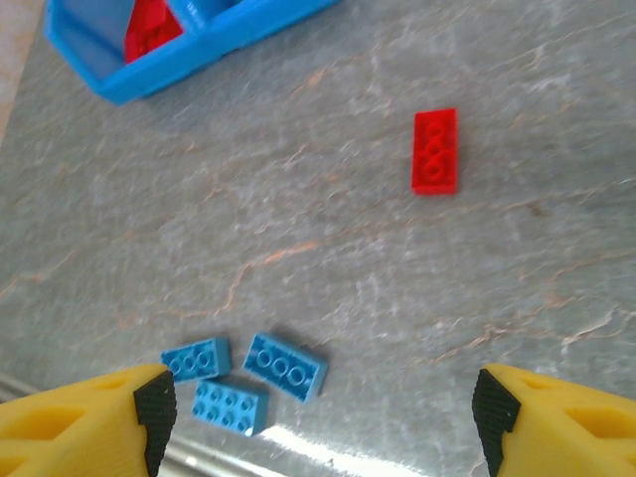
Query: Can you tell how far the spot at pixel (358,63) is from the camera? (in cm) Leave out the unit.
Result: 36.8
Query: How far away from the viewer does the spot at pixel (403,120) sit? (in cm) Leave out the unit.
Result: 33.6
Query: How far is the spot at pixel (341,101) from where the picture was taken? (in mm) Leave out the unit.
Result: 367
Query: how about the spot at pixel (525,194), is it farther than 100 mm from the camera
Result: Yes.
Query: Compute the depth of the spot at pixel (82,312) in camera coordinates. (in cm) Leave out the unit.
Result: 44.7
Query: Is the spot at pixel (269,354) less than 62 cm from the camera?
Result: Yes.
